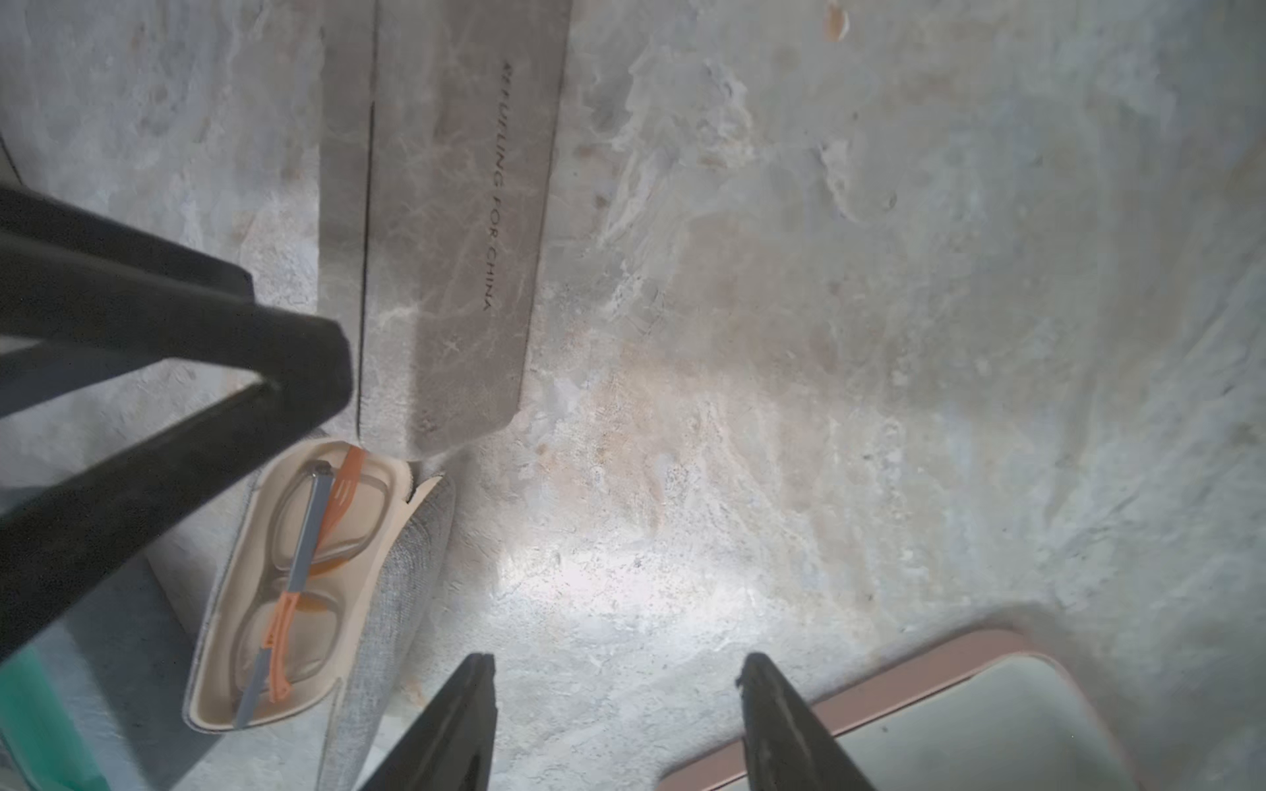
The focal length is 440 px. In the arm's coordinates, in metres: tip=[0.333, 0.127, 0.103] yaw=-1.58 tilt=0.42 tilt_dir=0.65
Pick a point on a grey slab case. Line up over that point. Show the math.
Grey slab case: at (428, 265)
Spot straight below the gripper: (677, 517)
Offset right in the image ≈ -0.061 m
Offset up in the image ≈ 0.083 m
Image right, in the arm's axes = (cos(yaw), sin(yaw)) = (cos(-1.58), sin(-1.58)) = (-0.009, -1.000)
Image up, in the arm's axes = (-sin(yaw), cos(yaw)) = (1.000, -0.009)
Move = offset right * image right + offset up * image up = -0.061 * (-0.009, -1.000) + 0.083 * (1.000, -0.009) = (0.084, 0.060) m
New position = tip + move = (0.333, 0.127) + (0.084, 0.060) = (0.417, 0.187) m
Distance to move = sqrt(0.084^2 + 0.060^2) = 0.103 m
Lined up before the move (within 0.02 m)? 0.103 >= 0.02, so no
